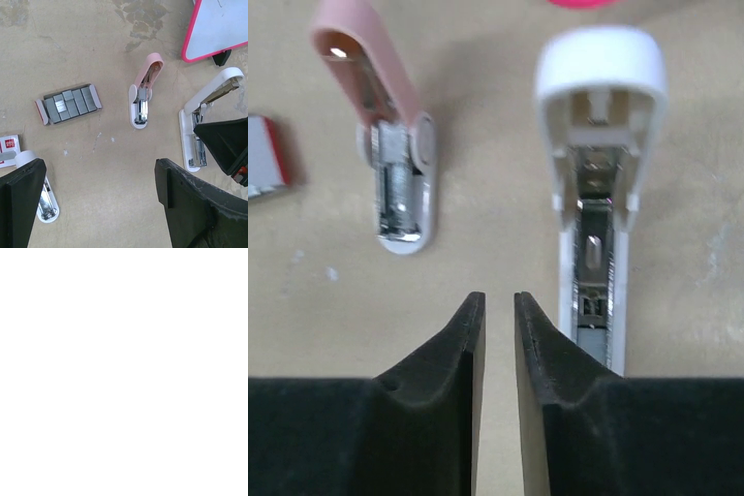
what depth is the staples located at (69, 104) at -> approx. 30.1 centimetres
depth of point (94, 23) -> approx. 33.5 centimetres
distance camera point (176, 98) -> approx. 38.1 centimetres
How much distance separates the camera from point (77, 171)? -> approx. 30.5 centimetres
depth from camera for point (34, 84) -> approx. 29.3 centimetres
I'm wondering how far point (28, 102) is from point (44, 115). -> approx. 3.4 centimetres
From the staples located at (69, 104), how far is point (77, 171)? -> approx. 9.4 centimetres
